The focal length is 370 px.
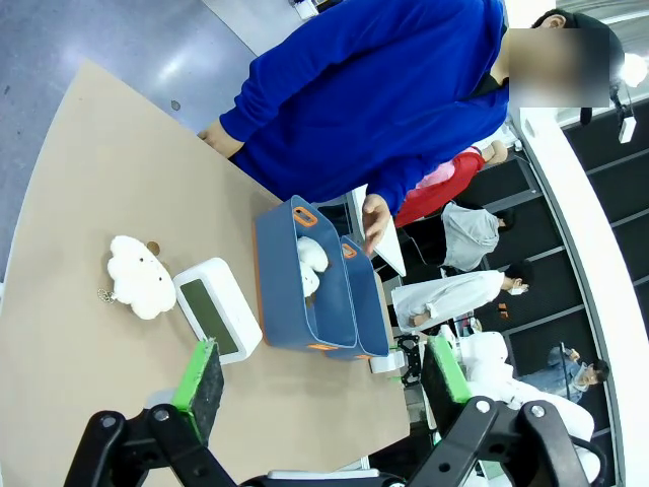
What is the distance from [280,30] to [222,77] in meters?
0.962

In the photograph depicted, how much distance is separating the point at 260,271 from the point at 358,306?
0.385 m

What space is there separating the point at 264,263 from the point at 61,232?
366mm

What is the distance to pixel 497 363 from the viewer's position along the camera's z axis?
901 millimetres

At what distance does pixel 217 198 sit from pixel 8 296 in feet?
1.317

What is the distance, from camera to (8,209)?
88.4 cm

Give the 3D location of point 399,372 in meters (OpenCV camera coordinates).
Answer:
(0.261, 0.430, 1.214)

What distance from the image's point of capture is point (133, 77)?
1573 millimetres

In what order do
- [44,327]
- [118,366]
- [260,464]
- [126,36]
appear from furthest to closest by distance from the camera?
[126,36]
[260,464]
[118,366]
[44,327]

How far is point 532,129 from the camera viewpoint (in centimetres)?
469.5

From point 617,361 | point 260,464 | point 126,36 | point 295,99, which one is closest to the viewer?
point 260,464

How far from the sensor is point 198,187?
1.894ft

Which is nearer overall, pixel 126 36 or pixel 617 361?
pixel 126 36

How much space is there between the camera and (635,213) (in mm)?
3534

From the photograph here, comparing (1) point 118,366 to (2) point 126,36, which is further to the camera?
(2) point 126,36

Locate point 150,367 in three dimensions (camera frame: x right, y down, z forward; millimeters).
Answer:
(-206, 141, 389)

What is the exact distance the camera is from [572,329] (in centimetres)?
383.4

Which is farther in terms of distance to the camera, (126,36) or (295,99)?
(126,36)

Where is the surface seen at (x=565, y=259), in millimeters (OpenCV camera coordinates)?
(3197, 137, 4158)

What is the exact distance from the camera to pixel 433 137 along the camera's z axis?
28.99 inches

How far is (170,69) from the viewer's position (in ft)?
6.169

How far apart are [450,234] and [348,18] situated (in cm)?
309.8

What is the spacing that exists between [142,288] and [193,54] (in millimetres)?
2320
